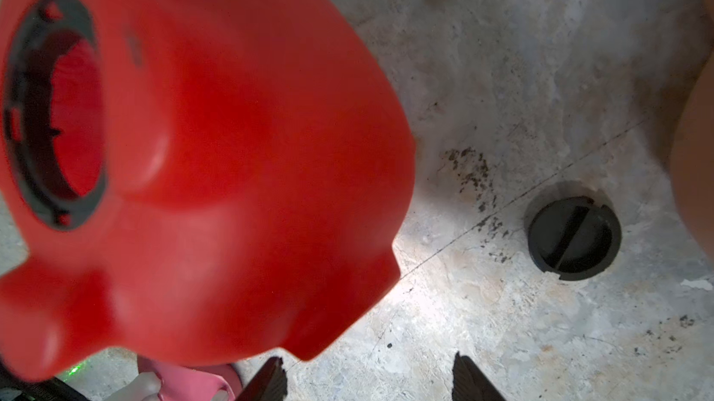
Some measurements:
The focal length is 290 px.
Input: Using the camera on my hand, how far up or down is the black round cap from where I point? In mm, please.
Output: up: 21
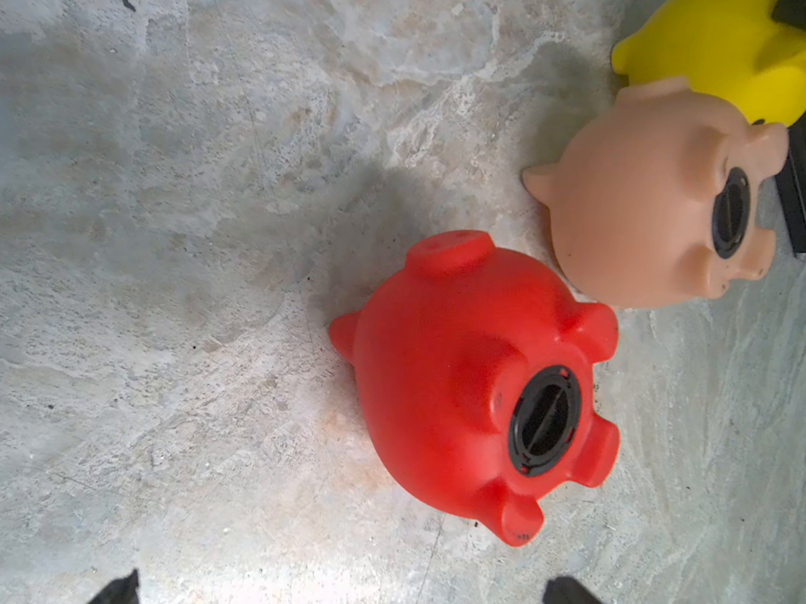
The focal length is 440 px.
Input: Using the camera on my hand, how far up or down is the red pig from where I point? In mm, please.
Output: up: 4
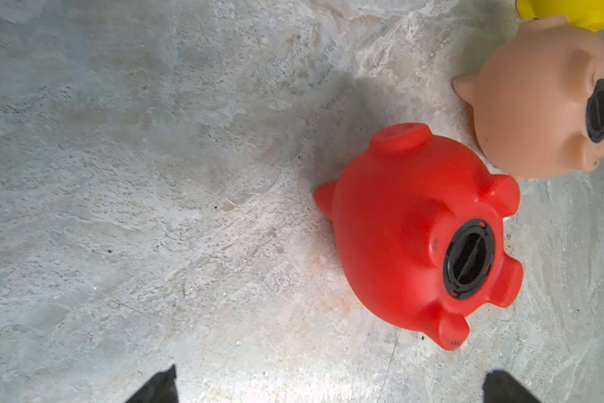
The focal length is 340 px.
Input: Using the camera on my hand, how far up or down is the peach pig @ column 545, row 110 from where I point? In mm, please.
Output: up: 29
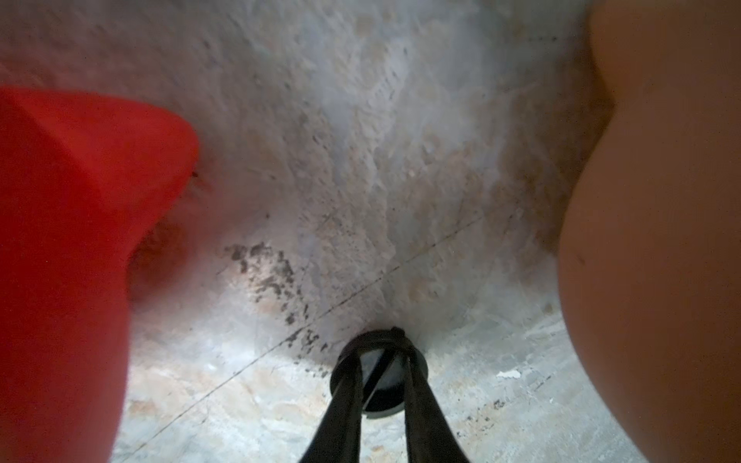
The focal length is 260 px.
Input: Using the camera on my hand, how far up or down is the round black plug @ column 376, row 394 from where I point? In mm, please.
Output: down: 9
